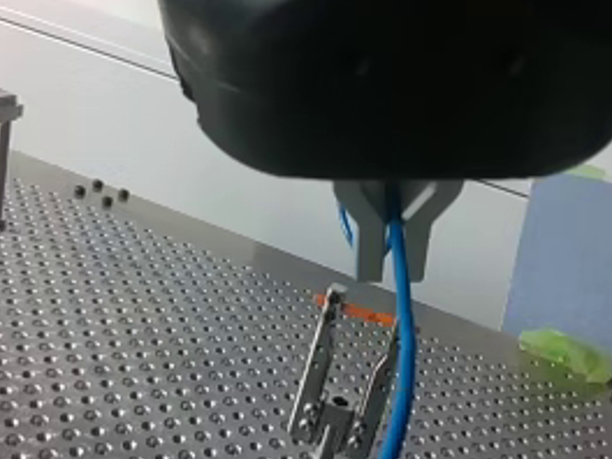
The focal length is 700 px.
(1) depth from camera for the clip post at (337, 423)
A rough figure will do.
Solution: Approximately 0.26 m.
(2) the depth at the spot at (119, 392)? A rough figure will do.
Solution: Close to 0.43 m.
(3) Let me know the depth of the spot at (525, 309). A rough figure will do.
Solution: It's 0.77 m away.
(4) How far into the scene is the spot at (455, 270), counting from the camera? A rough figure will do.
Solution: Its depth is about 1.11 m.
(5) What's the distance from my viewpoint to the spot at (379, 436)? A rough figure will do.
Solution: Looks like 0.45 m.
(6) Depth reading at the spot at (40, 425)? A rough figure will do.
Solution: 0.39 m or so.
(7) Is the camera closer to the spot at (277, 362) than to the spot at (68, 184)?
Solution: yes
(8) Please determine how far apart the spot at (119, 392) and the clip post at (337, 423) are. A rough figure will do.
Solution: Around 0.21 m, point to point.
